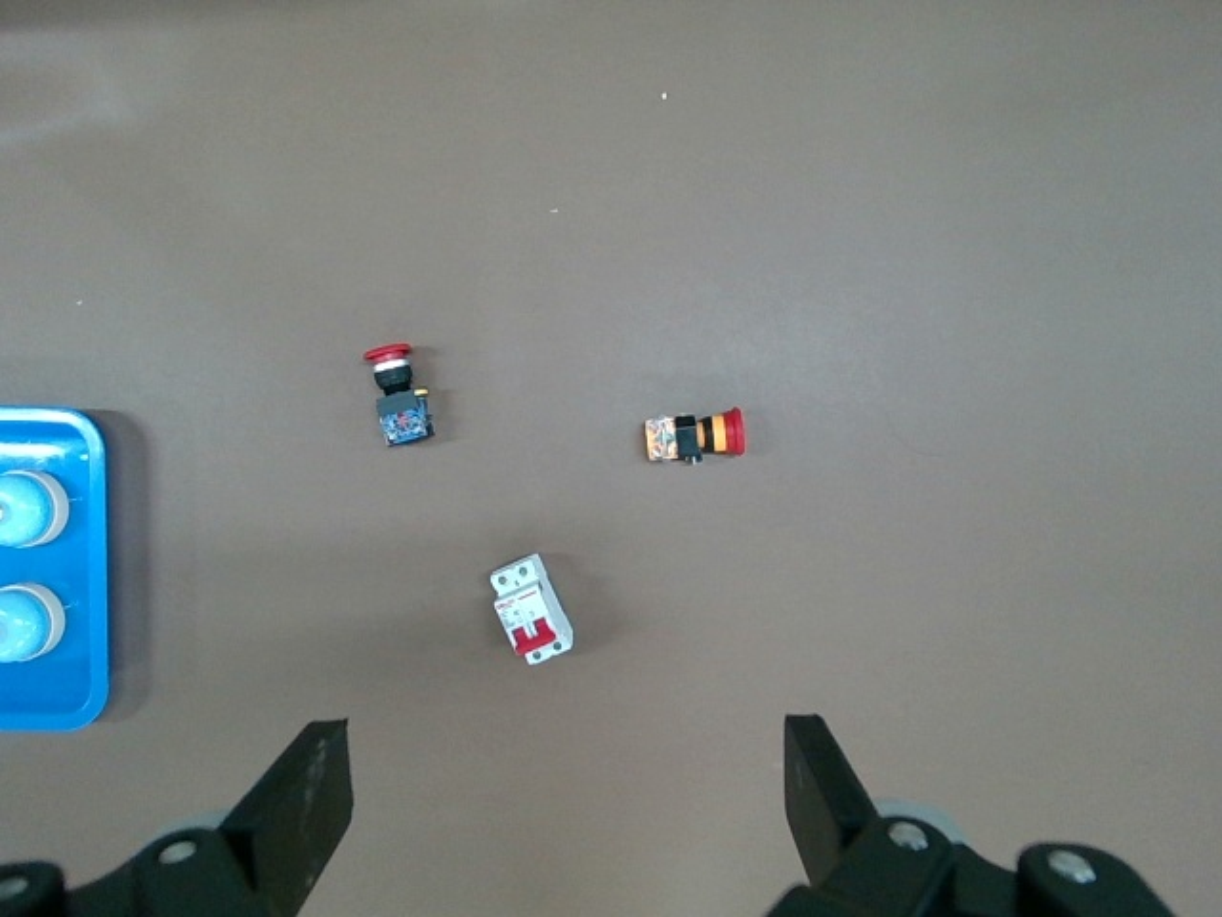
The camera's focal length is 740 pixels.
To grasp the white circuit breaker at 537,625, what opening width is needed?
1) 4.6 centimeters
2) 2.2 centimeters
1

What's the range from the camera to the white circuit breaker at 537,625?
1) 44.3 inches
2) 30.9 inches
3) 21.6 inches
3

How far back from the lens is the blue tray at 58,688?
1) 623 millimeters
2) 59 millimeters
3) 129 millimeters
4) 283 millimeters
1

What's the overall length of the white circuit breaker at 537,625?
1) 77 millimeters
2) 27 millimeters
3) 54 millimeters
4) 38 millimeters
1

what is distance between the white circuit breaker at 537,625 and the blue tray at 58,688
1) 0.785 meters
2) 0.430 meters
2

